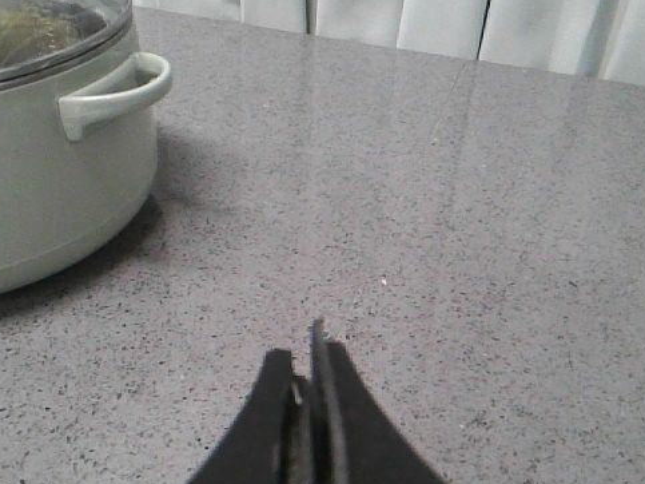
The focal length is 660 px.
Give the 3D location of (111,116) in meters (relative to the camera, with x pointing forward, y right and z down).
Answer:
(0.337, -0.110, -0.065)

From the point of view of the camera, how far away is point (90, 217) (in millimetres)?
378

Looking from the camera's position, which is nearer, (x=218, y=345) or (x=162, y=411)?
(x=162, y=411)

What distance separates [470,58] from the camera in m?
0.736

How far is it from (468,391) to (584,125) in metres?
0.360

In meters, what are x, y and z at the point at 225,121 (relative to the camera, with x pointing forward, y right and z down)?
(0.588, -0.088, -0.109)

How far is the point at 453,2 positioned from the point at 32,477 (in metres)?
0.611

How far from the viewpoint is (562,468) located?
31.9 cm

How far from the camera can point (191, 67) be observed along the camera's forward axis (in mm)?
678

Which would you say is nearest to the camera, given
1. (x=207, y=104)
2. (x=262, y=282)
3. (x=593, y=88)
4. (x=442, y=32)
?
(x=262, y=282)

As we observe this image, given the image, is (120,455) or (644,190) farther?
(644,190)

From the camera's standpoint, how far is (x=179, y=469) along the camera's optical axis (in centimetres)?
30.4

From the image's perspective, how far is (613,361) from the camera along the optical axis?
376 millimetres

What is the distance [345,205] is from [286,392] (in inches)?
15.51

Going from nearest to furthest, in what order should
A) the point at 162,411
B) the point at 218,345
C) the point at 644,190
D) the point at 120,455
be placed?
the point at 120,455 → the point at 162,411 → the point at 218,345 → the point at 644,190

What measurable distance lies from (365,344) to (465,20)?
471mm

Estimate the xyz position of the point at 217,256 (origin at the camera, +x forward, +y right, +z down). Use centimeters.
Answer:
(43.0, -6.9, 0.9)

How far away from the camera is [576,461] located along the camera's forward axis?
32.2 cm

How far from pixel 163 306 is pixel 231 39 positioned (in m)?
0.454

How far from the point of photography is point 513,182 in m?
0.526

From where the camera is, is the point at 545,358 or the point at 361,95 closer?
the point at 545,358

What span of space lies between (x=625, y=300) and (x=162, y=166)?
1.126ft

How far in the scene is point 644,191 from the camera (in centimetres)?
52.5
